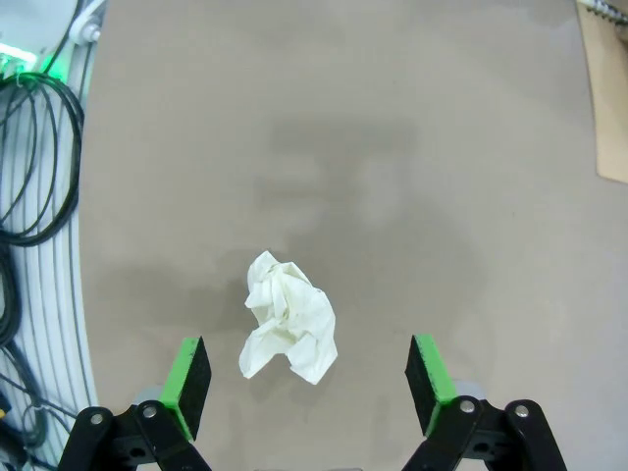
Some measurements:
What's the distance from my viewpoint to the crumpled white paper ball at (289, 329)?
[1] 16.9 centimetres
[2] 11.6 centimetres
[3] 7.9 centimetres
[1]
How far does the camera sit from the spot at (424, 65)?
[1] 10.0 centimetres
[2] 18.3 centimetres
[2]
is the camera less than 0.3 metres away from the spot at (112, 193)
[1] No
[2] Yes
[2]
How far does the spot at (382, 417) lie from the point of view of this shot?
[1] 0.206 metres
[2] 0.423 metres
[1]
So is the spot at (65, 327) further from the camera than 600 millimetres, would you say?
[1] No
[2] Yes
[1]
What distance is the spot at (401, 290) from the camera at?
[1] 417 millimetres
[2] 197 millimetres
[2]
